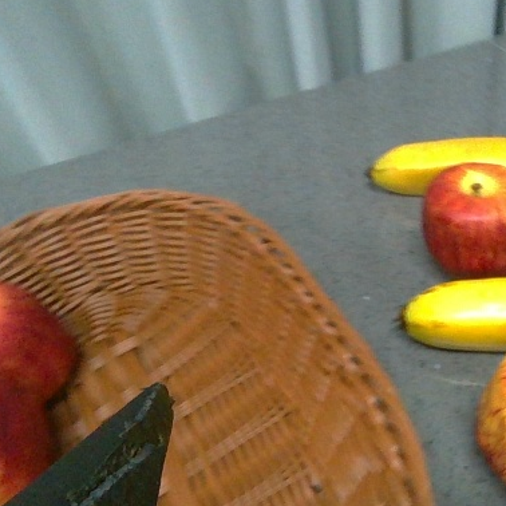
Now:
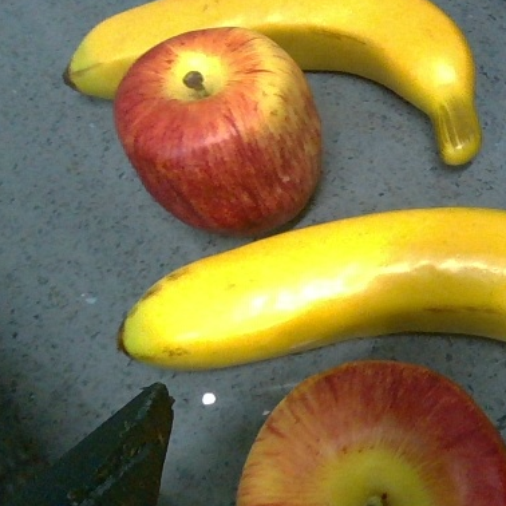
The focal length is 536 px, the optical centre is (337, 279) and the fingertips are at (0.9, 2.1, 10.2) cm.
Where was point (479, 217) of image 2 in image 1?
out of view
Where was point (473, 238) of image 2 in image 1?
out of view
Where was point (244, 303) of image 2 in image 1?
[485, 306]
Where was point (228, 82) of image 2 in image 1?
[497, 191]
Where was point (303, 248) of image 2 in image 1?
out of view
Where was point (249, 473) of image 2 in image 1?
out of view
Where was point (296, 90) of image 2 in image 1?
out of view
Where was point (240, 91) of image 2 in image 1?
[505, 197]
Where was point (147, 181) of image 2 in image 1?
[434, 234]
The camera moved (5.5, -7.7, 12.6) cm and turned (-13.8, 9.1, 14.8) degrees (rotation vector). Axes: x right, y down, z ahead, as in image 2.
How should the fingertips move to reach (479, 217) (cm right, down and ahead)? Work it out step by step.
Match in image 1: out of view, so can't triangulate
Depth by eye ≈ 16.6 cm
Right of the camera = (x - centre x) · depth / focal length = (479 - 337) · 16.6 / 536 = 4.4 cm
Down from the camera = (y - centre y) · depth / focal length = (217 - 279) · 16.6 / 536 = -1.9 cm
Offset = (right, down, depth) - fingertips = (4.4, -1.9, 16.6) - (0.9, 2.1, 10.2) = (3.5, -4.0, 6.4) cm
Would the fingertips close on that exact spot? no
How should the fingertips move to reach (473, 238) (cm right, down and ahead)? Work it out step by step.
Match in image 1: out of view, so can't triangulate
Depth by eye ≈ 16.1 cm
Right of the camera = (x - centre x) · depth / focal length = (473 - 337) · 16.1 / 536 = 4.1 cm
Down from the camera = (y - centre y) · depth / focal length = (238 - 279) · 16.1 / 536 = -1.2 cm
Offset = (right, down, depth) - fingertips = (4.1, -1.2, 16.1) - (0.9, 2.1, 10.2) = (3.2, -3.3, 5.9) cm
Would the fingertips close on that exact spot? no
